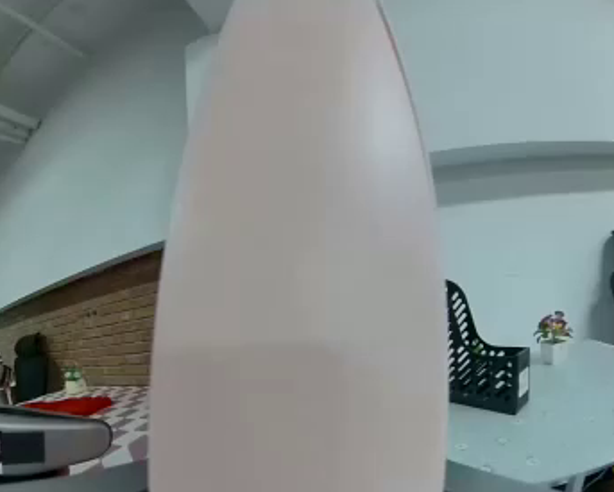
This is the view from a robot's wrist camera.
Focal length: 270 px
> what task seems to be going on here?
it's not clear, but a big pale object is being held or sitting right in front of the camera near a table.
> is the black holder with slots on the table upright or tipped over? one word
upright
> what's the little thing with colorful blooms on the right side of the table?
a small potted flower plant
> Check if the point at (298, 299) is closer to camera than the surface at (520, 292).
Yes.
> How far back is the surface at (97, 185) relative to the surface at (448, 258), as seen by the camera?
11.6 inches.
> How much is the distance from the point at (298, 299) to the surface at (520, 292)?
About 44.9 inches apart.
